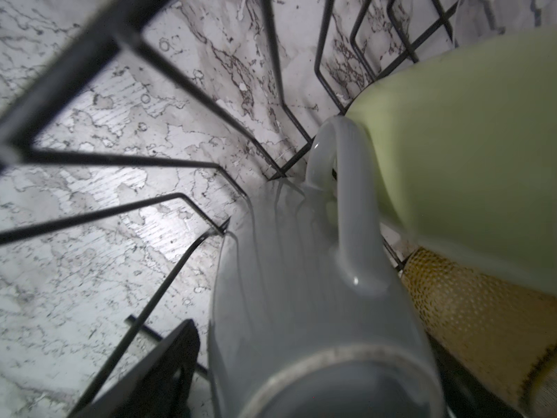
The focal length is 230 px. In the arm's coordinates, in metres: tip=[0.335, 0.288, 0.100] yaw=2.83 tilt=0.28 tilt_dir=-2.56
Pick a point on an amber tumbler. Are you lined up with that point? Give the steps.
Amber tumbler: pixel (486, 318)
Where the gripper would land: (274, 242)
Offset right in the image ≈ 0.096 m
Offset up in the image ≈ -0.009 m
Image right, in the arm's axes = (cos(yaw), sin(yaw)) = (cos(2.83), sin(2.83)) = (-0.952, 0.307)
Image up, in the arm's axes = (-sin(yaw), cos(yaw)) = (-0.307, -0.952)
Move = offset right × image right + offset up × image up = 0.096 × (-0.952, 0.307) + (-0.009) × (-0.307, -0.952) = (-0.089, 0.038) m
Target = tip + move = (0.335, 0.288) + (-0.089, 0.038) = (0.246, 0.326) m
Distance to move = √((-0.089)² + 0.038²) = 0.097 m
Lined up (within 0.02 m)? 0.097 ≥ 0.02, so no
